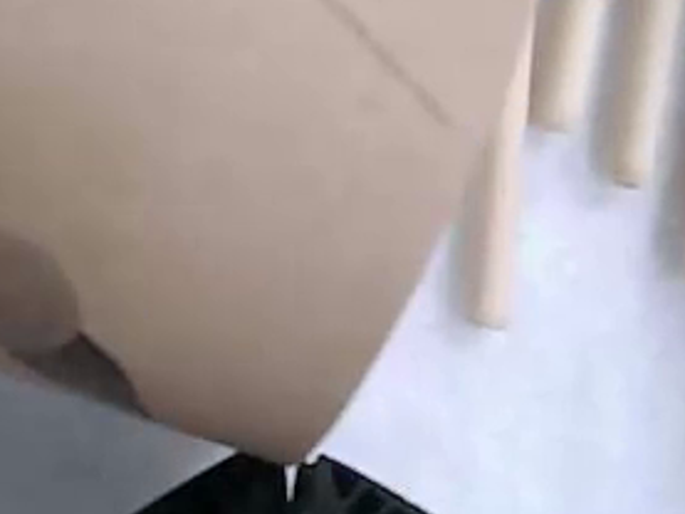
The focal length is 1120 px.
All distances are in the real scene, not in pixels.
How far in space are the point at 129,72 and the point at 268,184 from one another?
1.3 centimetres

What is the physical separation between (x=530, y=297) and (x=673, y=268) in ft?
0.07

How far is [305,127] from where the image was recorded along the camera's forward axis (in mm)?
88

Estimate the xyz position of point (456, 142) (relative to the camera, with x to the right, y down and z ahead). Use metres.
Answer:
(0.009, -0.009, 0.091)

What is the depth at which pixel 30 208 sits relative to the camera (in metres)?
0.09

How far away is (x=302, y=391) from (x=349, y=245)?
0.01 meters

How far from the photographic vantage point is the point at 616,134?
0.532 feet

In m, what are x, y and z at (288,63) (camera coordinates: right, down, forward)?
(-0.004, -0.015, 0.087)

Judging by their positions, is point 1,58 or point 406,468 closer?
point 1,58

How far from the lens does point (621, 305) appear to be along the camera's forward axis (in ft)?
0.53

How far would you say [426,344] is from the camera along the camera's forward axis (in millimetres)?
156

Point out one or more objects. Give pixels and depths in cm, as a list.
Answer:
- tipped cup (3,92): 8.4 cm

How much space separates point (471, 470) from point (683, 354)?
0.116 ft

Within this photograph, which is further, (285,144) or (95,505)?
(95,505)

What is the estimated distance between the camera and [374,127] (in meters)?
0.09

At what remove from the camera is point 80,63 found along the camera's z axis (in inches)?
3.33

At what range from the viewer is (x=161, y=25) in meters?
0.09
